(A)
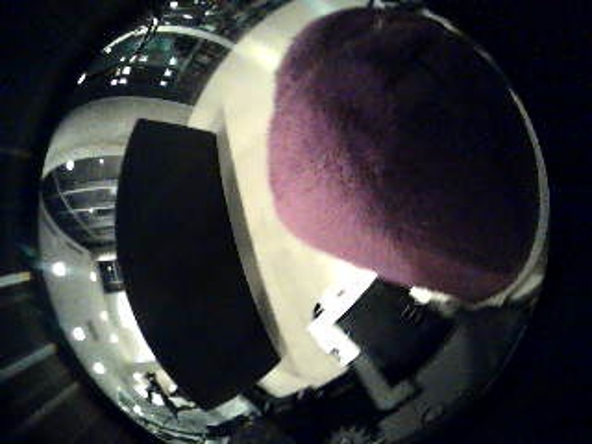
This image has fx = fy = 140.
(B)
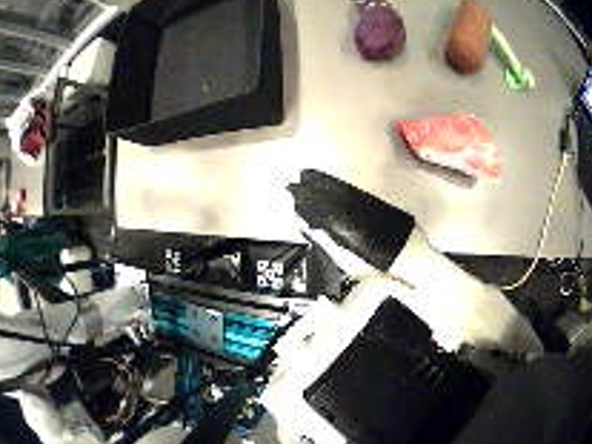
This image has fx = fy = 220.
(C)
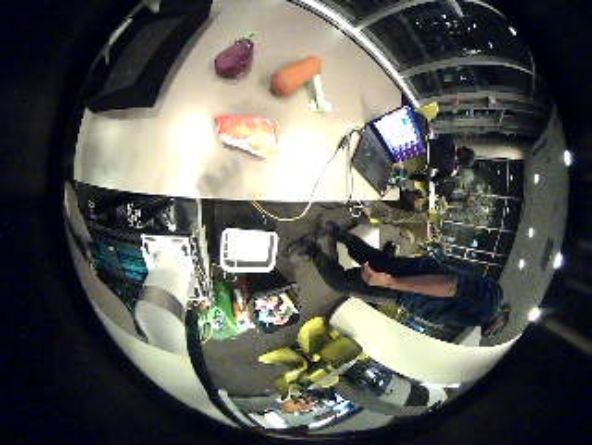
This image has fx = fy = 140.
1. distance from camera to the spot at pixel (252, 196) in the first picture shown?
14.9cm.
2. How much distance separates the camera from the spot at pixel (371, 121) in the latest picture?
62.6cm.
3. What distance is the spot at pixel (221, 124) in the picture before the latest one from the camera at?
36.4cm.
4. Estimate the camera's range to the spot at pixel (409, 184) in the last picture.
216.8cm.
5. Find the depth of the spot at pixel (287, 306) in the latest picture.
96.1cm.
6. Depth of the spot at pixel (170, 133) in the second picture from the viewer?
37.3cm.
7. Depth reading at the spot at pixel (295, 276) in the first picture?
12.2cm.
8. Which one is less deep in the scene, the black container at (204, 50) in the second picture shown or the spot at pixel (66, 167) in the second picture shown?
The black container at (204, 50) in the second picture shown.
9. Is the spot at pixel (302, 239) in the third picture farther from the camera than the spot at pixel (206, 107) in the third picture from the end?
Yes.
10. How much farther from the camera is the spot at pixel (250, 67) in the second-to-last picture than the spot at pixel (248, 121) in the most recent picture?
10.0cm.
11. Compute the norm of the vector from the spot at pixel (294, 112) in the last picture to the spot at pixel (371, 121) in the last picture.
40.5cm.
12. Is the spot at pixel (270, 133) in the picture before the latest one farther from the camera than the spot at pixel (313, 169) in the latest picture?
No.
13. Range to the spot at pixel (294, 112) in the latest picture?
42.7cm.
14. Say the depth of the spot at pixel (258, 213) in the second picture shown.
41.2cm.
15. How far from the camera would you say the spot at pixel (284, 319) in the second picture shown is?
34.4cm.
